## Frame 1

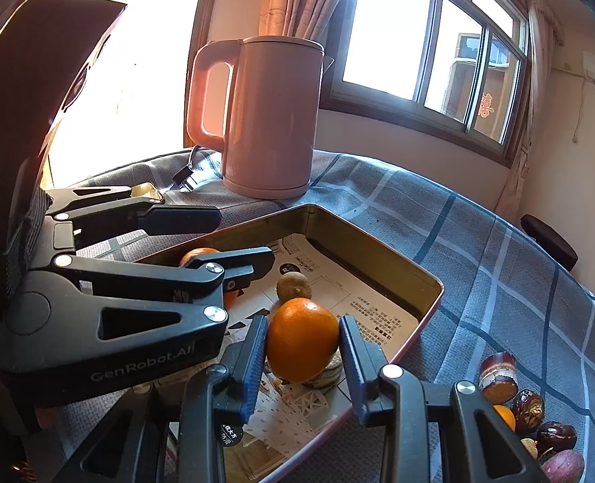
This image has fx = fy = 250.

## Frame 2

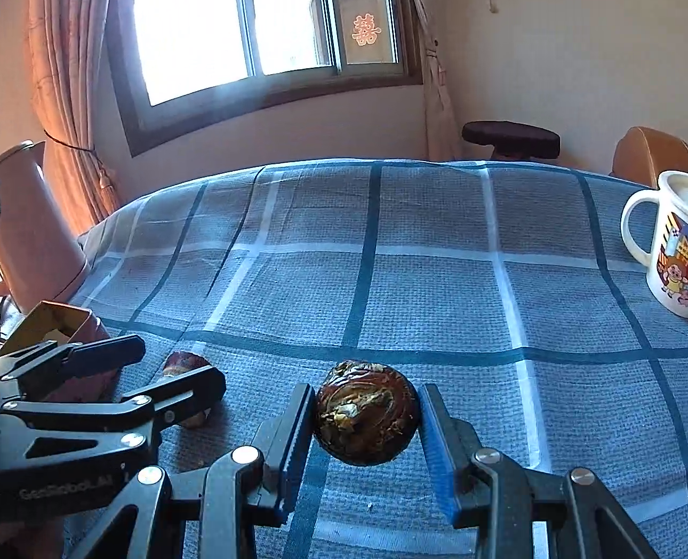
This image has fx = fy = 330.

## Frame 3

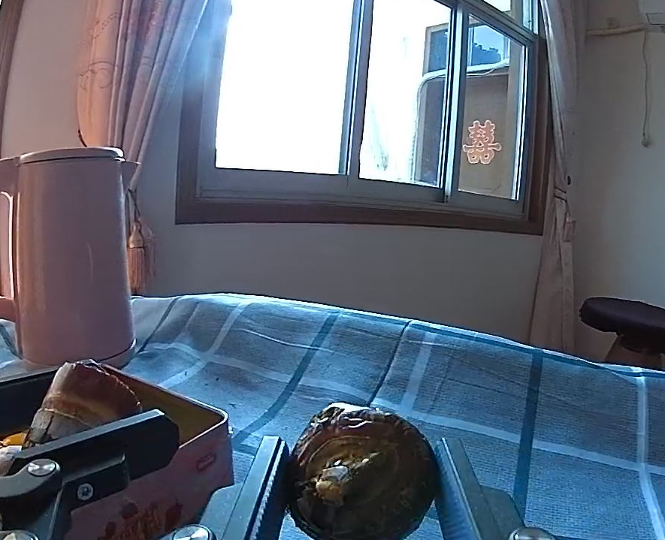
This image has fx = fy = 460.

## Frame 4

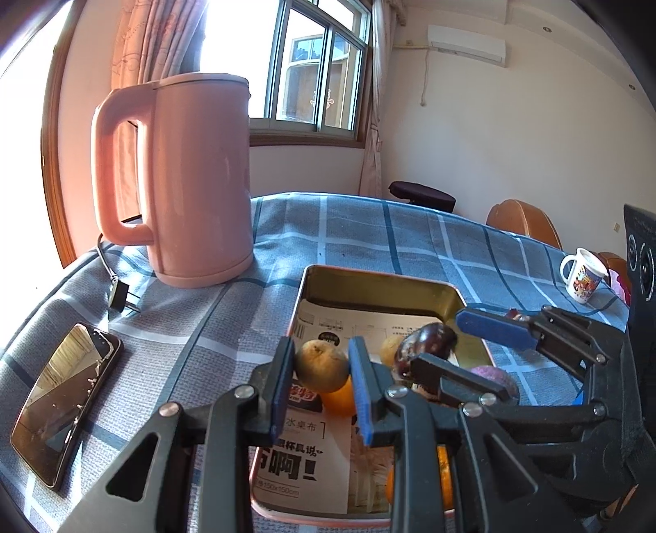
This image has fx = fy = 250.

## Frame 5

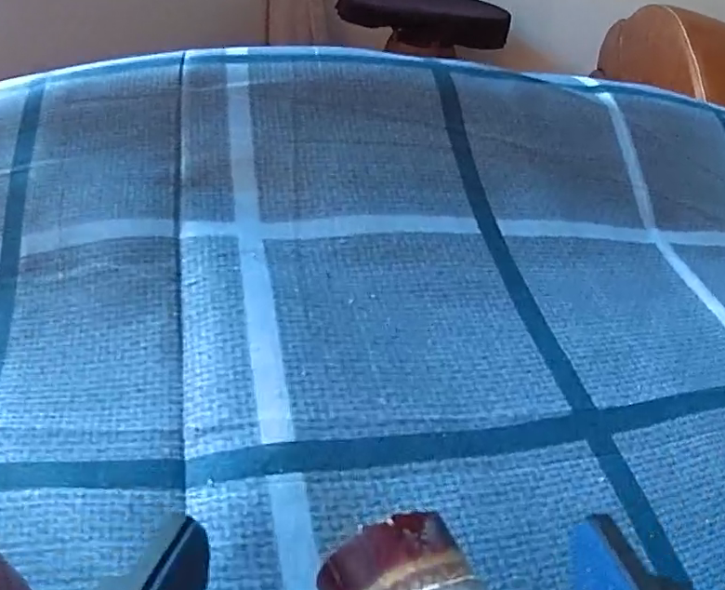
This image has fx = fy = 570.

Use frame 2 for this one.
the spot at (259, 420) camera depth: 16.0 centimeters
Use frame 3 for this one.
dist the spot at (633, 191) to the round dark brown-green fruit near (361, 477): 256.7 centimeters
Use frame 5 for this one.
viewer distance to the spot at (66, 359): 17.7 centimeters
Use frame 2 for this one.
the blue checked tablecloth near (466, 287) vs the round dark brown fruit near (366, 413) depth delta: 12.6 centimeters
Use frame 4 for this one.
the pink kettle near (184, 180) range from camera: 20.3 centimeters
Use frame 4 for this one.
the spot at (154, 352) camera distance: 16.8 centimeters
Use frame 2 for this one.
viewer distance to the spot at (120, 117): 81.7 centimeters
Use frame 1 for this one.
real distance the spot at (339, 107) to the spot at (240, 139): 86.7 centimeters
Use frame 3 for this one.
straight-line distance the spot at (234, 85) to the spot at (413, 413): 121.8 centimeters
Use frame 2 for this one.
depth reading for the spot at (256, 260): 27.9 centimeters
